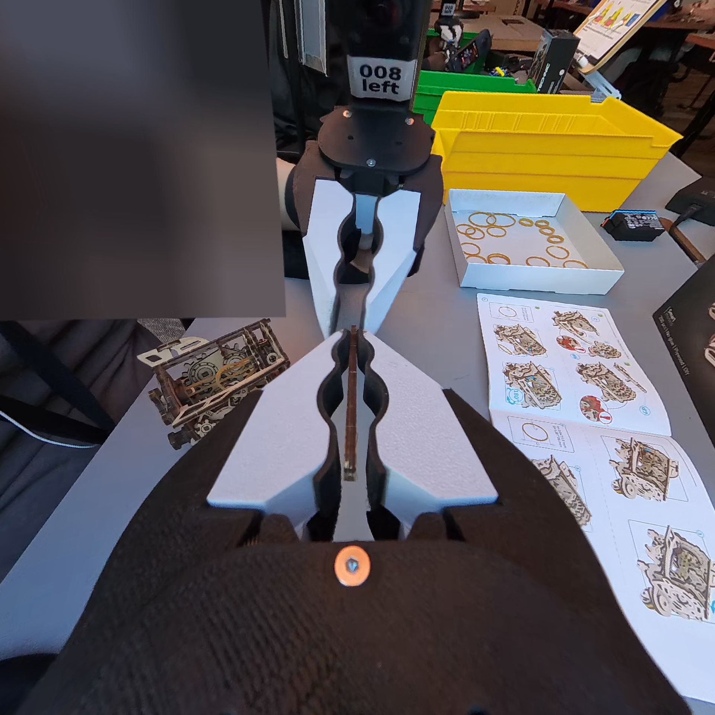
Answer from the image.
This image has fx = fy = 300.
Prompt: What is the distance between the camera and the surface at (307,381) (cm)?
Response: The depth is 9.9 cm.

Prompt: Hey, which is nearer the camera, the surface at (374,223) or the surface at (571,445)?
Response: The surface at (374,223) is nearer the lens.

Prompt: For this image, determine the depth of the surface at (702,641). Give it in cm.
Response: Depth: 16.6 cm.

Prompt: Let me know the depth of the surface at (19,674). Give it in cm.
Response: Maybe 14.6 cm.

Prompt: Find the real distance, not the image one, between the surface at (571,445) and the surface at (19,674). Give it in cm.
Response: They're about 35.2 cm apart.

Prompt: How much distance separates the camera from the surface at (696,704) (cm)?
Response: Around 15.3 cm.

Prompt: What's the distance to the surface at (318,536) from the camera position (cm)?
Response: 19.8 cm from the camera.

